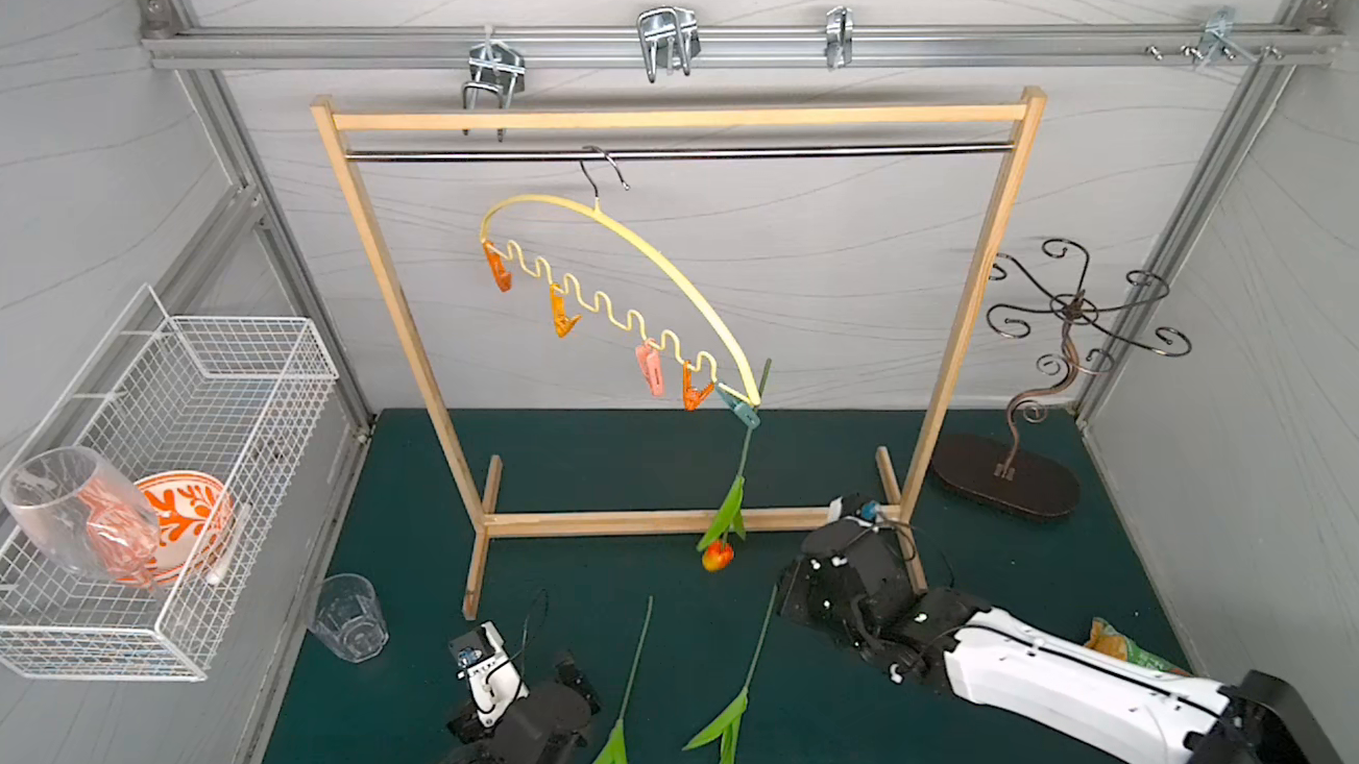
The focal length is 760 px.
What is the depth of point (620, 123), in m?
0.647
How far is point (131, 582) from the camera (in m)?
0.596
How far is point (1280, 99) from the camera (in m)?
0.874
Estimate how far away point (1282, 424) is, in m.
0.867
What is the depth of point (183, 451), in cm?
76.3
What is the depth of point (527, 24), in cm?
82.0
